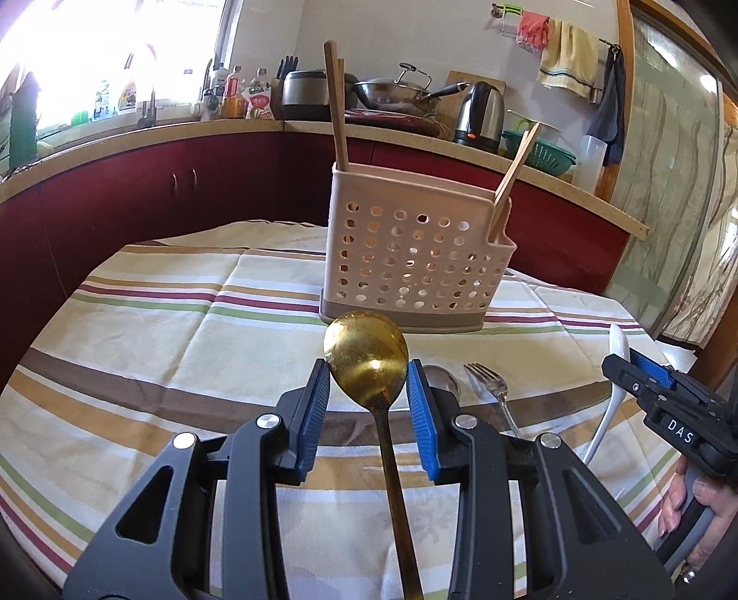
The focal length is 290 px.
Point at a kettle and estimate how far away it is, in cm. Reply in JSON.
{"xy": [483, 107], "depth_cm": 64.0}
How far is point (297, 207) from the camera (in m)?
0.939
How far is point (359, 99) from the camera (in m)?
0.865
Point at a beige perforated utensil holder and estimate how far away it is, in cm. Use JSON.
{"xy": [411, 255], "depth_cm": 24.0}
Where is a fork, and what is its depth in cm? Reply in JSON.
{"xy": [493, 382], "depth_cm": 23.9}
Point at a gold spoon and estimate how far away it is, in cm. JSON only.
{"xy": [365, 349], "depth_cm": 12.0}
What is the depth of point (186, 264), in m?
0.324
